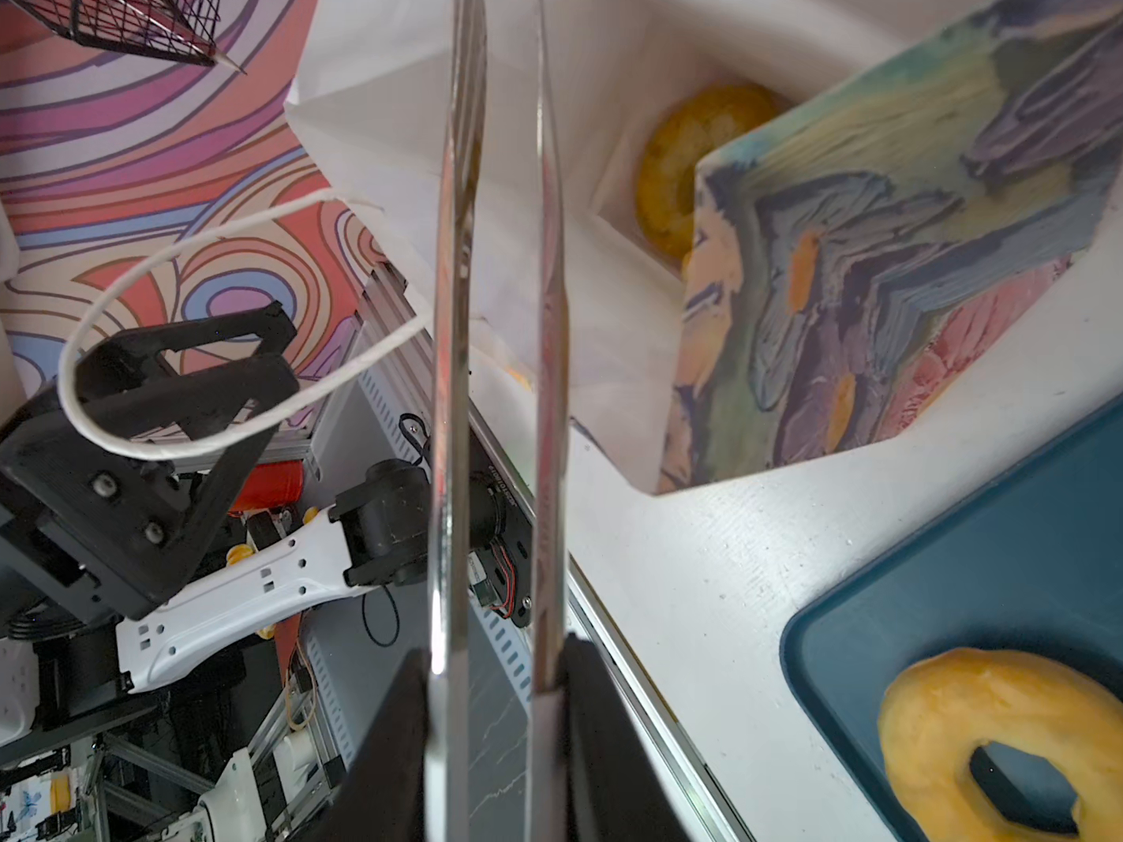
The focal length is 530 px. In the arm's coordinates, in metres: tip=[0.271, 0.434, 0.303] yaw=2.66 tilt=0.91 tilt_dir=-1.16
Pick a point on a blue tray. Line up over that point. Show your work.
Blue tray: pixel (1089, 554)
Where the gripper would land: (859, 497)
Gap right in the picture ≈ 0.086 m
Gap up in the picture ≈ -0.013 m
Picture right, in the arm's axes = (cos(yaw), sin(yaw)) = (cos(2.66), sin(2.66)) = (-0.886, 0.463)
Picture up, in the arm's axes = (-sin(yaw), cos(yaw)) = (-0.463, -0.886)
Move = gap right · picture right + gap up · picture up = 0.086 · (-0.886, 0.463) + (-0.013) · (-0.463, -0.886) = (-0.070, 0.051) m
New position = tip + move = (0.271, 0.434) + (-0.070, 0.051) = (0.201, 0.485) m
Distance to move = √((-0.070)² + 0.051²) = 0.087 m
Lined up before moving (within 0.02 m)? 0.087 ≥ 0.02, so no
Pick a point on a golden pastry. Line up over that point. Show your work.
Golden pastry: pixel (968, 698)
Where the gripper would land: (859, 497)
Gap right in the picture ≈ 0.045 m
Gap up in the picture ≈ -0.076 m
Picture right, in the arm's axes = (cos(yaw), sin(yaw)) = (cos(2.66), sin(2.66)) = (-0.886, 0.463)
Picture up, in the arm's axes = (-sin(yaw), cos(yaw)) = (-0.463, -0.886)
Move = gap right · picture right + gap up · picture up = 0.045 · (-0.886, 0.463) + (-0.076) · (-0.463, -0.886) = (-0.005, 0.088) m
New position = tip + move = (0.271, 0.434) + (-0.005, 0.088) = (0.266, 0.522) m
Distance to move = √((-0.005)² + 0.088²) = 0.088 m
Lined up before moving (within 0.02 m)? 0.088 ≥ 0.02, so no
